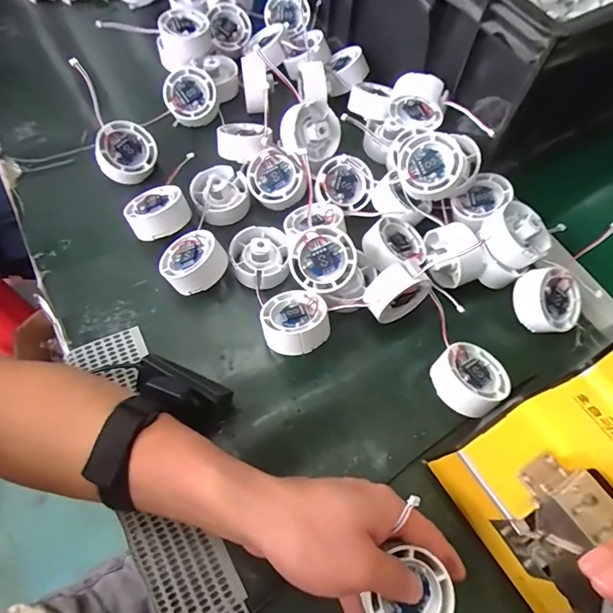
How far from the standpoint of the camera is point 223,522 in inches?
9.51

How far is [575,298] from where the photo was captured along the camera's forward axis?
0.37 metres

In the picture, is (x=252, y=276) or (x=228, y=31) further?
(x=228, y=31)

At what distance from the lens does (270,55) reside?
0.50 metres

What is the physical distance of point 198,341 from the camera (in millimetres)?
377

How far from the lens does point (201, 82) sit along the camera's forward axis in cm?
46.4

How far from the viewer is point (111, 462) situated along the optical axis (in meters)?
0.26

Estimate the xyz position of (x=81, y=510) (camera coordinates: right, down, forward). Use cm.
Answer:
(-50.5, 45.9, 98.6)

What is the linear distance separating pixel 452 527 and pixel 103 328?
31.9 cm

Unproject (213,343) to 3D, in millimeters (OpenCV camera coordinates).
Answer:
(-79, 31, 376)

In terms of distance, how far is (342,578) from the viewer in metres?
0.23

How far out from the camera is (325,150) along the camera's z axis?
1.446ft

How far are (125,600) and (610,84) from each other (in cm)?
69.9

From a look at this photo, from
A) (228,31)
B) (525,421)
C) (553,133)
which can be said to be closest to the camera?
(525,421)

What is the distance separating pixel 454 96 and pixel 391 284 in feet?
0.66

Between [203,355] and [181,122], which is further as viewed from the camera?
[181,122]

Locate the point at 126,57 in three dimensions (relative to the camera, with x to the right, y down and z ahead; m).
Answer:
(-0.225, -0.311, 0.548)

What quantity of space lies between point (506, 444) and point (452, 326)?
0.563 ft

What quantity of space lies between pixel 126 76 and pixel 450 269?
522mm

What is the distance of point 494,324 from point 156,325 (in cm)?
30.9

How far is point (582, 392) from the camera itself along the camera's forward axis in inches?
9.05

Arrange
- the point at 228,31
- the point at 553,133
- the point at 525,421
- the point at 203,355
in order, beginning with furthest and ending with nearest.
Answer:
the point at 228,31 → the point at 553,133 → the point at 203,355 → the point at 525,421

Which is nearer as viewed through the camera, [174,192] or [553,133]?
[174,192]
